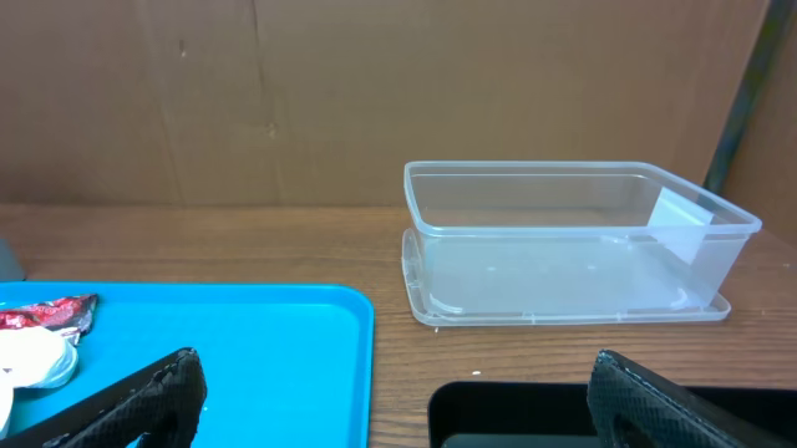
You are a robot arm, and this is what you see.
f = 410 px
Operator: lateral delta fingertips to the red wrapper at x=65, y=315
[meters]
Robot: Left by 0.297 m
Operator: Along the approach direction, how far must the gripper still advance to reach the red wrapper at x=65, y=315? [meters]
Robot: ~0.218 m
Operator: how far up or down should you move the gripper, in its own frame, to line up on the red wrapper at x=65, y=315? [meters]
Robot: Down by 0.154 m
